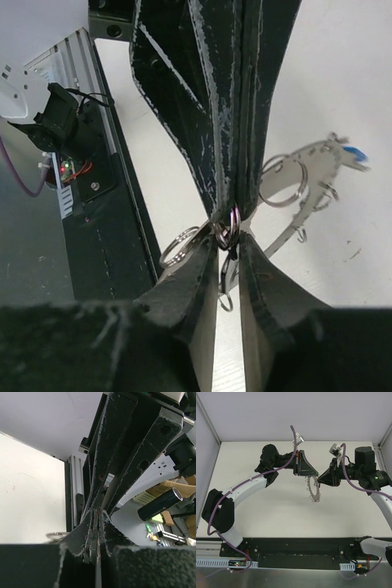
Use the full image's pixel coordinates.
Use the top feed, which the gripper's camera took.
Does the TCP fall short of the blue-headed key near (353, 152) after 0.2m along its heading? (Y/N) Y.
The blue-headed key near (353, 152) is on the left or the right of the end effector? Right.
